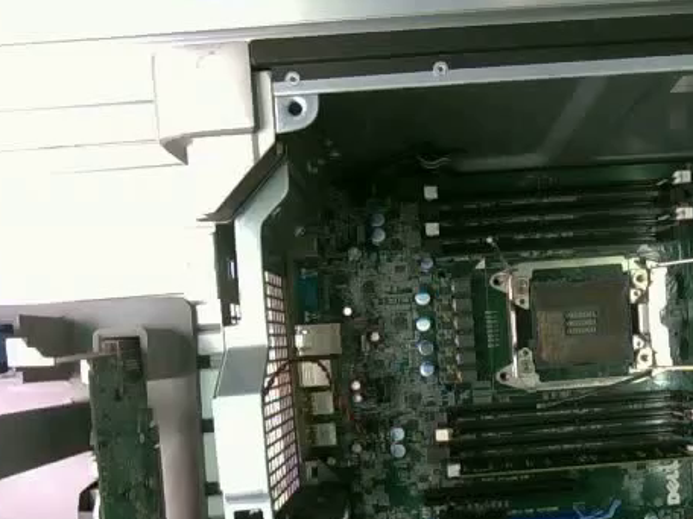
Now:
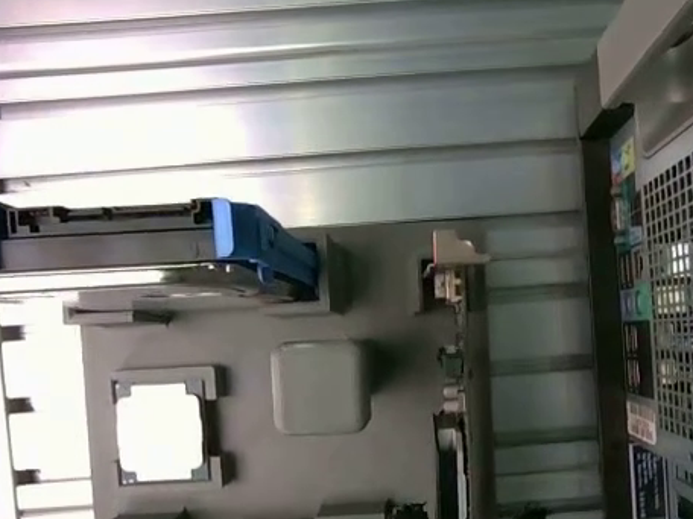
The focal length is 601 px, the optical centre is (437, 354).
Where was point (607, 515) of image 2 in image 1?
out of view
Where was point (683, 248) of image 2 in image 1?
hidden
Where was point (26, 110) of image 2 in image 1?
out of view
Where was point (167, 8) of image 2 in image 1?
out of view
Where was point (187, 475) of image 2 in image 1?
out of view
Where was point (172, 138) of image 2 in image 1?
out of view
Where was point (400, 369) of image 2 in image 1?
hidden
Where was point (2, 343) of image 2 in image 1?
out of view
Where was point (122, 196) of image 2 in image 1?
out of view
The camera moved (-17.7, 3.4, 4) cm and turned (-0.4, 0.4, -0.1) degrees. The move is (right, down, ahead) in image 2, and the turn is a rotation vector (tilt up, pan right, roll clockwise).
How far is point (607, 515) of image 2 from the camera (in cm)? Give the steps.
Same point in image 1: out of view, so can't triangulate
Depth by eye ≈ 31.8 cm
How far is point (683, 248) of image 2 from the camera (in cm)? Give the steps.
Same point in image 1: hidden, so can't triangulate
Depth by eye ≈ 23.6 cm
